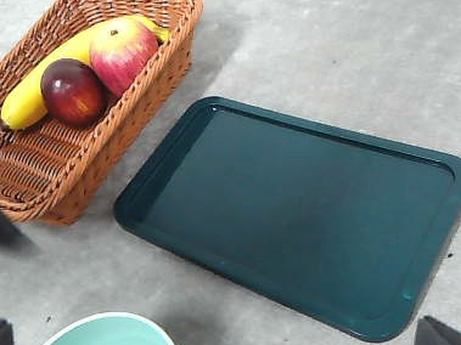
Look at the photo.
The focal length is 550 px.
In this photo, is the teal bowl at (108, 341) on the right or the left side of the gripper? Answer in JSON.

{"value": "left"}

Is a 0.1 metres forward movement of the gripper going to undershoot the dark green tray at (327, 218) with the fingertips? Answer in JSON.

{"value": true}

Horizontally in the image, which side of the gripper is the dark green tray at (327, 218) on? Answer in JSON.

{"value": "right"}

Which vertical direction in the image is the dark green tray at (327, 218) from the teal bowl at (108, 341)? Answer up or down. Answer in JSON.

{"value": "up"}

